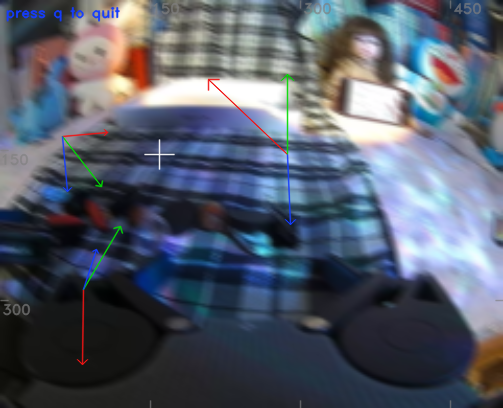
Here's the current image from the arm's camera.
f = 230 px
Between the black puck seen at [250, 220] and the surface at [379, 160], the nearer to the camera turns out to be the black puck seen at [250, 220].
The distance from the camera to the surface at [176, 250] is 16 cm.
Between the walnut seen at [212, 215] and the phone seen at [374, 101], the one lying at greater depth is the phone.
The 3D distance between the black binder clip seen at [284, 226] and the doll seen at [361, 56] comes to 45 cm.
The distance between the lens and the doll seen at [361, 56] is 39 cm.
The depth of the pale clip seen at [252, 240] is 16 cm.
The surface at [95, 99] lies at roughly 46 cm from the camera.
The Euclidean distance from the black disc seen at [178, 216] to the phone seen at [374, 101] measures 43 cm.
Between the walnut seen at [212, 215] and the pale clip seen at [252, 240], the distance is 4 cm.
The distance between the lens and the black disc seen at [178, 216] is 18 cm.
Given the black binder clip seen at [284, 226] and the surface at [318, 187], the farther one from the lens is the surface at [318, 187].
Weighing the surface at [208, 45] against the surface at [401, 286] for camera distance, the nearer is the surface at [401, 286].
